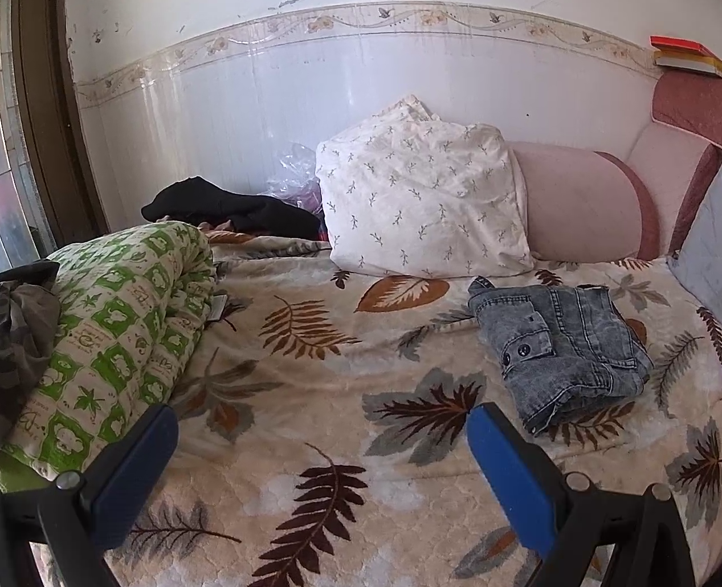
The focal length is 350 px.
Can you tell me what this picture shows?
A two-jawed gripper with blue pads reaches over a bed with a leaf-patterned cover, with folded clothing and bedding lying on it and a white wall behind.

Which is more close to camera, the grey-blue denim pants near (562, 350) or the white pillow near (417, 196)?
The grey-blue denim pants.

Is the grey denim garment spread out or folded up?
It is folded up into a compact bundle.

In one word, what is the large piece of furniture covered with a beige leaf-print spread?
Bed

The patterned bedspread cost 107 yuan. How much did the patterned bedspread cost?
107 yuan

